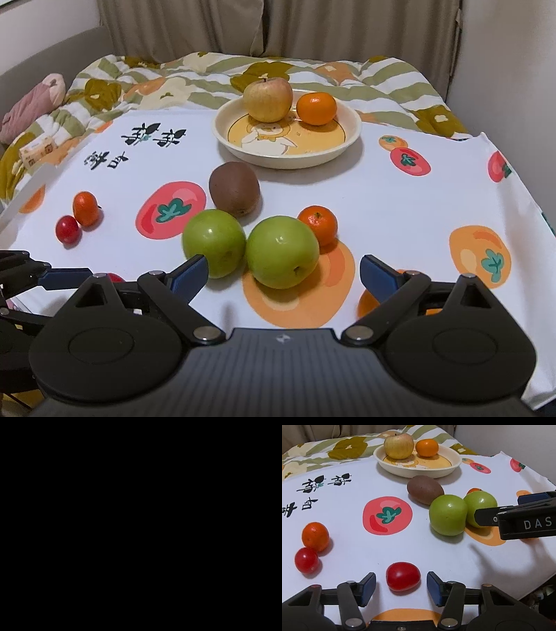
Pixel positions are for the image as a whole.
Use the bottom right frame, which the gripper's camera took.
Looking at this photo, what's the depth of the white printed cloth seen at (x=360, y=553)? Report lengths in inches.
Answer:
about 7.7 inches
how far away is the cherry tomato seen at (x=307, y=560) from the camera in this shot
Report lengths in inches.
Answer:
about 6.4 inches
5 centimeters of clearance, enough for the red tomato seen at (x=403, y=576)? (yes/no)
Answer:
yes
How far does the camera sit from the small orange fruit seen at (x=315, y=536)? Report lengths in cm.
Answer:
about 17.7 centimeters
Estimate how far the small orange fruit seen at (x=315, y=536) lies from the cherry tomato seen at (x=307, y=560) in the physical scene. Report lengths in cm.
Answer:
about 3.2 centimeters
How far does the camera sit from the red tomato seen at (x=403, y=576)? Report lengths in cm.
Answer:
about 15.0 centimeters
